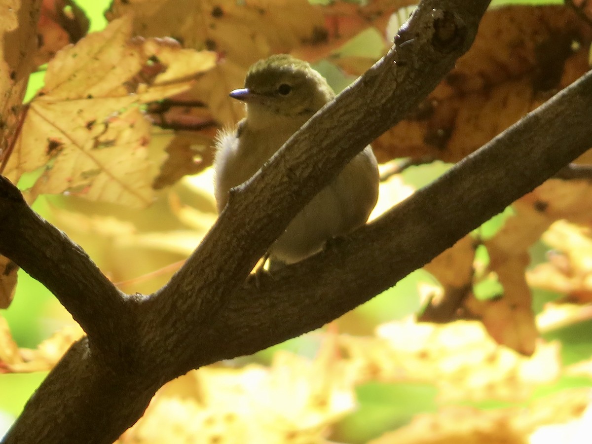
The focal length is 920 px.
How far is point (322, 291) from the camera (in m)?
0.242
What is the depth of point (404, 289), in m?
0.338
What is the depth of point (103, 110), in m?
0.265
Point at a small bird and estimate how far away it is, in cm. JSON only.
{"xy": [267, 133], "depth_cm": 28.4}
